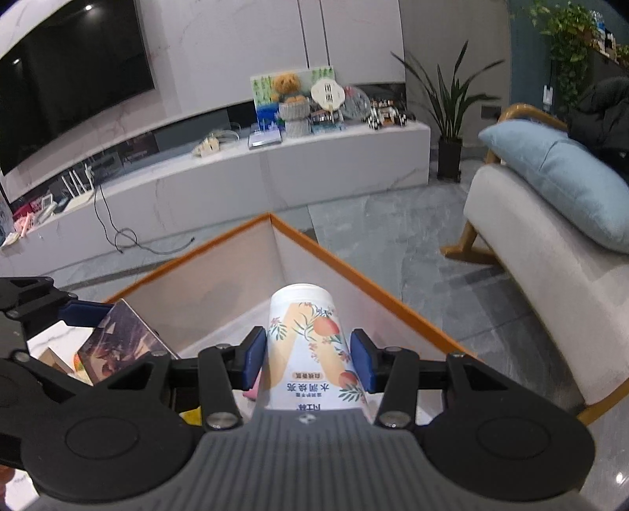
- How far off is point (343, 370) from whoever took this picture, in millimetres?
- 120 millimetres
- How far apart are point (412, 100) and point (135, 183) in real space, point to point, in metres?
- 1.460 metres
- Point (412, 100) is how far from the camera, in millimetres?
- 1327 millimetres
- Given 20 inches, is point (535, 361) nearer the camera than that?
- no
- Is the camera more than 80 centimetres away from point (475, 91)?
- yes
